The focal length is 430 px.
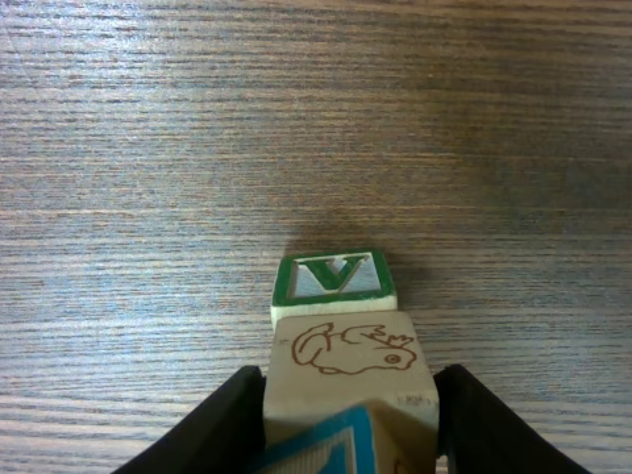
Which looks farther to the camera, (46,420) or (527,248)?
(46,420)

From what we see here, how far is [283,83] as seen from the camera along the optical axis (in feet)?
0.36

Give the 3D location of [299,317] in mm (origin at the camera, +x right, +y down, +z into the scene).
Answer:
(-4, 19, 103)

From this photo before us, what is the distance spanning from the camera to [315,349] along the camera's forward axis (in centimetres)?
9.1

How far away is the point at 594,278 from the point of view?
0.13 m

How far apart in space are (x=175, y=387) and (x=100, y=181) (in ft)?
0.23

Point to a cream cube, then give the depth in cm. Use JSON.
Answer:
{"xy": [349, 366], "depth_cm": 8.4}

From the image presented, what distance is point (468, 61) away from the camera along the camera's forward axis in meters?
0.11

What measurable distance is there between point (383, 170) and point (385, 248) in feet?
0.08

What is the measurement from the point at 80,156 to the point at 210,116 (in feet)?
0.12

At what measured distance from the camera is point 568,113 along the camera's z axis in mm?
112

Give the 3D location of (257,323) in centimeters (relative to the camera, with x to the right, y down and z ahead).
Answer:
(-1.8, 2.7, 13.7)

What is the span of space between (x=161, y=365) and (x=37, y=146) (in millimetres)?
74

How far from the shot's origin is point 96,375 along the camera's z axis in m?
0.14

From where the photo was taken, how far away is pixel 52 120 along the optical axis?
116 mm

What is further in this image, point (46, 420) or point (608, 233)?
point (46, 420)

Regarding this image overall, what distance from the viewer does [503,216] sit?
123 mm

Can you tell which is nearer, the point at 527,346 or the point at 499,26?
the point at 499,26
